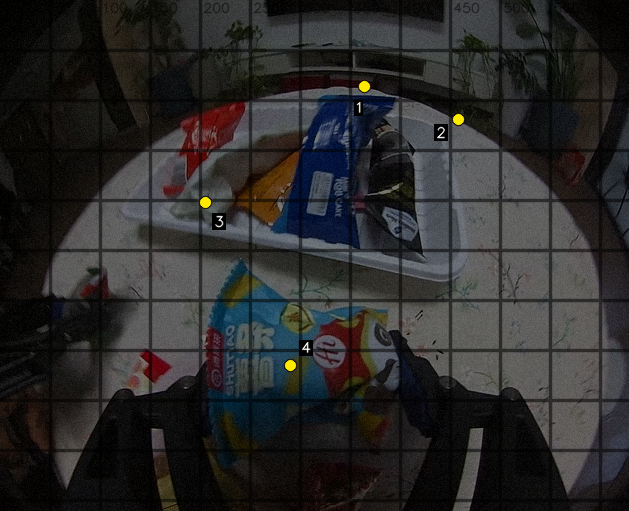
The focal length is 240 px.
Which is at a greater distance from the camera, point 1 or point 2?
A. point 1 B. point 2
A
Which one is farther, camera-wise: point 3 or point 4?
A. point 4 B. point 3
B
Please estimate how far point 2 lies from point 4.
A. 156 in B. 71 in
B
